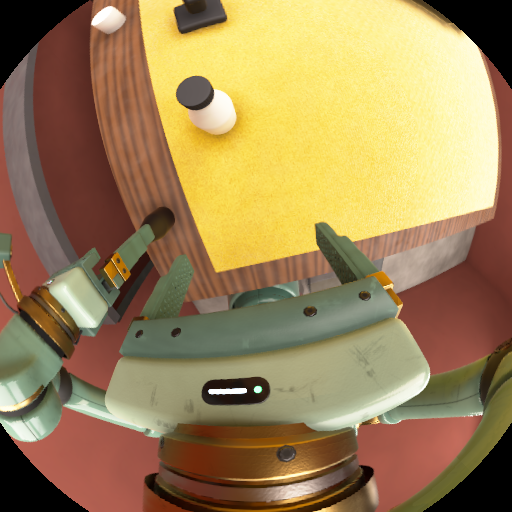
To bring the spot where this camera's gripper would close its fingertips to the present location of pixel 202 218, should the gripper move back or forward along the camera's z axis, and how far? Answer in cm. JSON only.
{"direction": "forward", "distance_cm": 18.9}

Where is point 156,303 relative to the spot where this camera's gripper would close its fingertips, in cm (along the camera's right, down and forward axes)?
(-5.8, 3.6, -5.2)

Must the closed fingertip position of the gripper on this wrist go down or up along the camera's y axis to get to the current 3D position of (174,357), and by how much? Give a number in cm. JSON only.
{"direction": "down", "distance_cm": 4.2}

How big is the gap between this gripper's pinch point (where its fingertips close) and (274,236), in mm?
223

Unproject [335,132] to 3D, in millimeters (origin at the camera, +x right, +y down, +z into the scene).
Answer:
(145, -225, 261)

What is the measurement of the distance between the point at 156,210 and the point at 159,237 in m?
0.057

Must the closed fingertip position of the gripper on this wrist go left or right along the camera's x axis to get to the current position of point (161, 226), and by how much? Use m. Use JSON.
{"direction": "left", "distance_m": 0.160}

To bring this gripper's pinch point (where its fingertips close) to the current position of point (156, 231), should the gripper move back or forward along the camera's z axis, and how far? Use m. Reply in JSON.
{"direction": "forward", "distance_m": 0.126}

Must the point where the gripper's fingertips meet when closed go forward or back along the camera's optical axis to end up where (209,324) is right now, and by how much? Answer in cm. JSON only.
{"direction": "back", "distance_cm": 9.0}

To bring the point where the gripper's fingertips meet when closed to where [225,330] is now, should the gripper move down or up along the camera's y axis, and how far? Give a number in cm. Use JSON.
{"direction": "down", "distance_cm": 3.2}

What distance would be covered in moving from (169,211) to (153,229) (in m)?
0.068

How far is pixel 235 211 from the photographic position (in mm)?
338

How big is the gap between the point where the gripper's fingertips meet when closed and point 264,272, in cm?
27.7

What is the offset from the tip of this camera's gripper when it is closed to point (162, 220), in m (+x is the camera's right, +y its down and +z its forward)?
(-0.161, -0.057, 0.141)

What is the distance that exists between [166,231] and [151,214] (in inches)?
1.68

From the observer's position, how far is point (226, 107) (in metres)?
0.168

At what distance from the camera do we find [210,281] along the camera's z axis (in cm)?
43.4

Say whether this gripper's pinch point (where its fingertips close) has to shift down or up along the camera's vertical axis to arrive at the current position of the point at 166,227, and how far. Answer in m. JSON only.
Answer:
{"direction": "up", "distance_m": 0.045}

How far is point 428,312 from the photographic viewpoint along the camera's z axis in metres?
1.213

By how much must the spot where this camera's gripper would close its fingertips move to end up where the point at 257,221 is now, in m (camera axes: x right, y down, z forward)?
(0.007, -0.060, 0.198)
